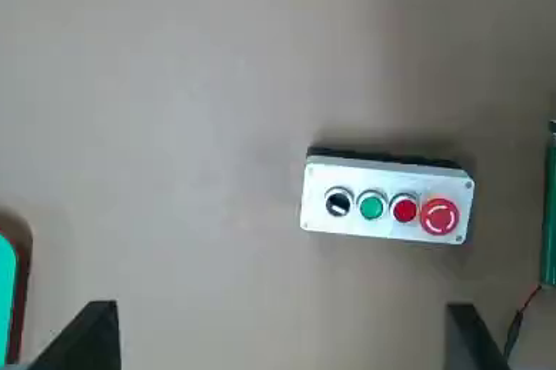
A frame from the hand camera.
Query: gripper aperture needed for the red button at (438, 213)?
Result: 3.6 cm
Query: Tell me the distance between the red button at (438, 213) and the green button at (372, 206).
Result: 6.4 cm
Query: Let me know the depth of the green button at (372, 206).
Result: 54.8 cm
